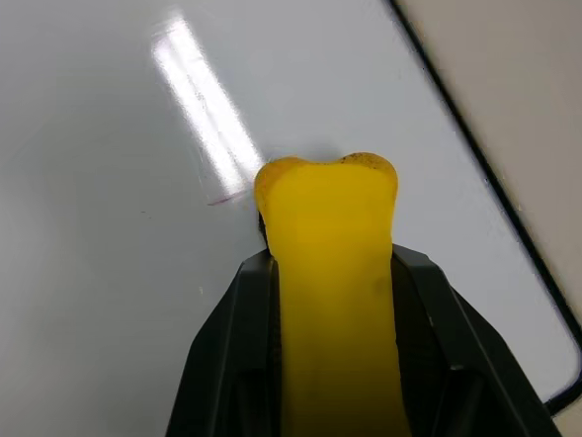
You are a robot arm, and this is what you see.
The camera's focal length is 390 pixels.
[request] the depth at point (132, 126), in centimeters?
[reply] About 10.9 cm
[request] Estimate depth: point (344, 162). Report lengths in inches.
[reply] About 3.8 in
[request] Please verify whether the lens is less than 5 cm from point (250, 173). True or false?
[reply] False
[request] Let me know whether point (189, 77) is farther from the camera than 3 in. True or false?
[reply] True
